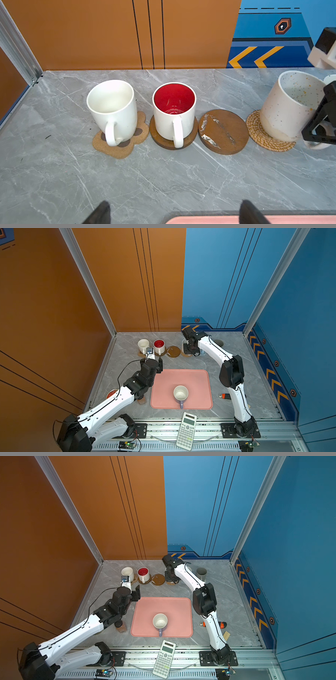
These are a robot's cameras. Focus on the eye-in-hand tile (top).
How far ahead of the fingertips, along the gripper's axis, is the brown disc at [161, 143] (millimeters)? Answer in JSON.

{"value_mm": 241}

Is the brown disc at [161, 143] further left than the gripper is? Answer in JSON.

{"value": true}

